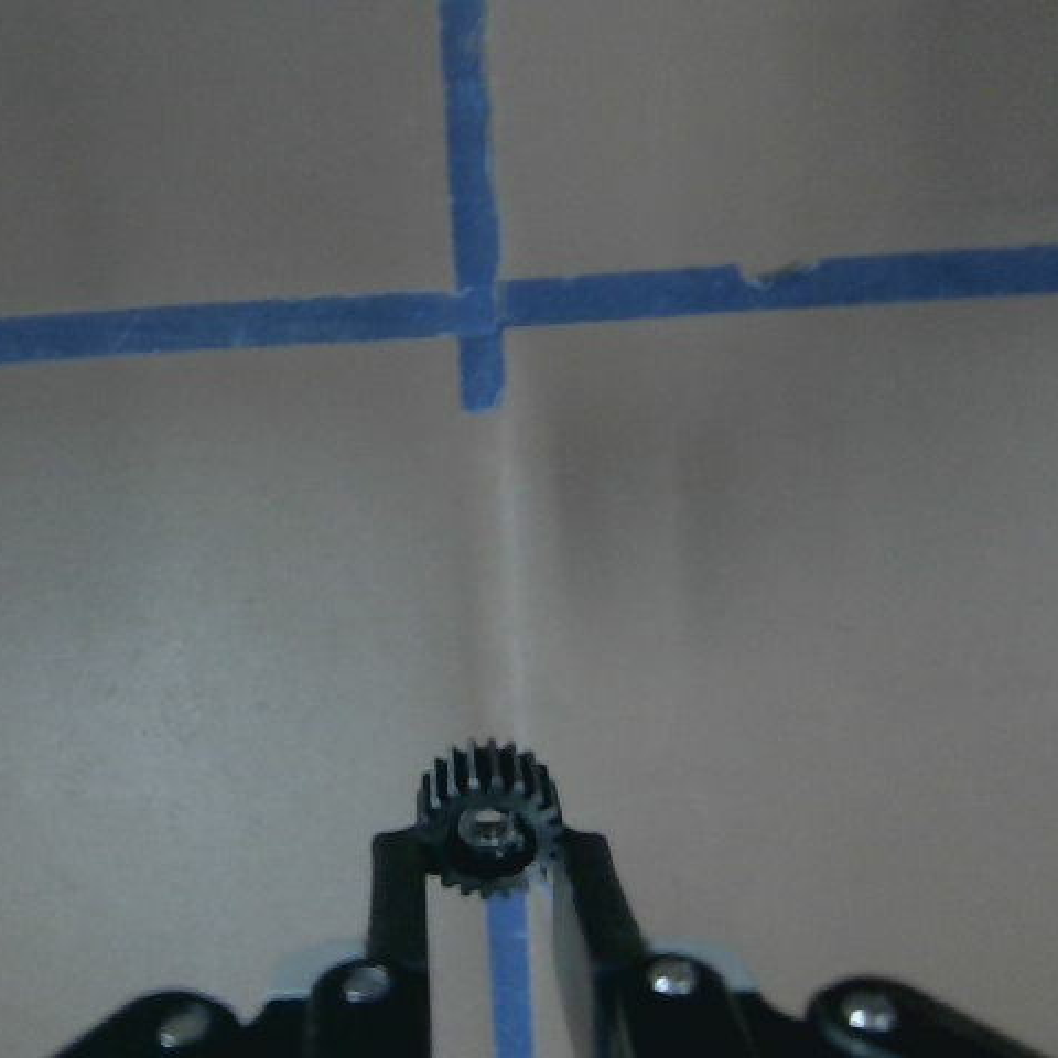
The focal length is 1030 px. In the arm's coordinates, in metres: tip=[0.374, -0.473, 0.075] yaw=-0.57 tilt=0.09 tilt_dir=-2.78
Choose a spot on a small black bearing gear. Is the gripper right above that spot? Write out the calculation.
Small black bearing gear: at (488, 803)
Going straight down, the gripper lands at: (487, 887)
Error right in the image ≈ 0.001 m
Error up in the image ≈ 0.014 m
Image right, in the arm's axes = (cos(yaw), sin(yaw)) = (cos(-0.57), sin(-0.57)) = (0.842, -0.540)
Image up, in the arm's axes = (-sin(yaw), cos(yaw)) = (0.540, 0.842)
Move = error right * image right + error up * image up = 0.001 * (0.842, -0.540) + 0.014 * (0.540, 0.842) = (0.008, 0.011) m
Target = tip + move = (0.374, -0.473) + (0.008, 0.011) = (0.382, -0.462) m
Distance to move = sqrt(0.008^2 + 0.011^2) = 0.014 m
Lined up (within 0.02 m)? 0.014 < 0.02, so yes
